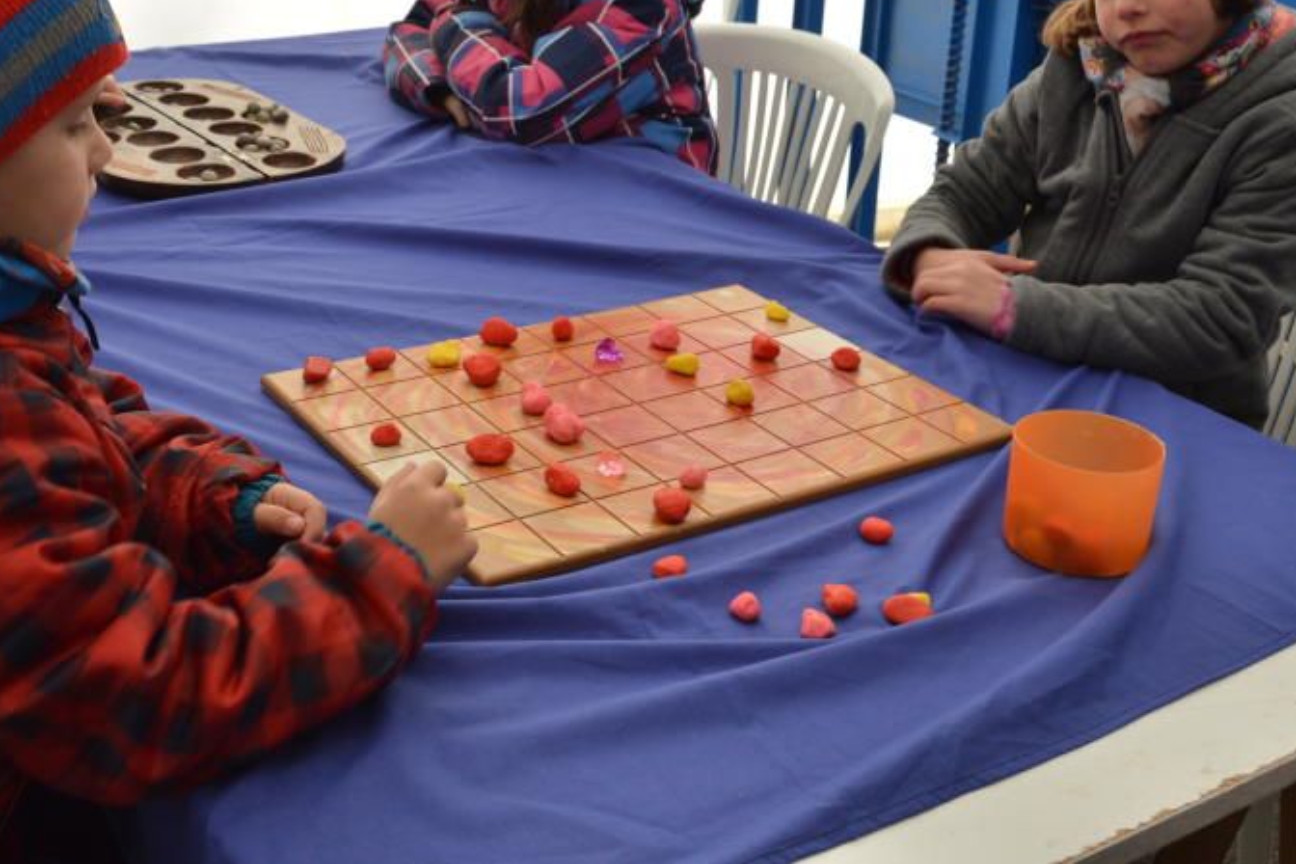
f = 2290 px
I need the width of the orange plastic cup. Roughly is fine. Answer: 0.1 m or so.
How far does the wooden game board at x=641, y=425 extend at its longest? Roughly is fine. Answer: Roughly 0.5 m.
